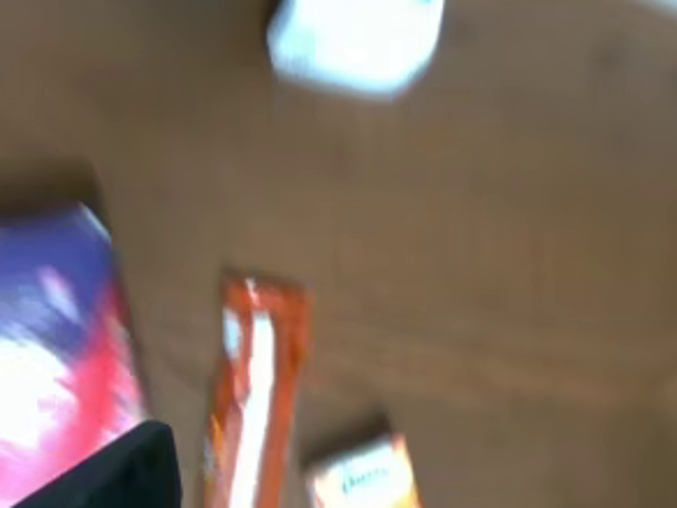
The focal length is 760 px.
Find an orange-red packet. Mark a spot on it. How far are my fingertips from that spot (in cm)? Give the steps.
Where the fingertips would meet: at (425, 466), depth ≈ 9.5 cm
Orange-red packet: at (265, 316), depth ≈ 38.4 cm
Ahead = object depth − fingertip depth = 38.4 − 9.5 = 28.9 cm
Right of the fingertips ≈ -8.4 cm
Down from the fingertips ≈ 2.6 cm
Total distance = √(ahead² + right² + down²) = √(28.9² + (-8.4)² + 2.6²) = 30.2 cm
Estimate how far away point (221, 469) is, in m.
0.35
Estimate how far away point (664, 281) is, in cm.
56.8
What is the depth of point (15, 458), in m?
0.28
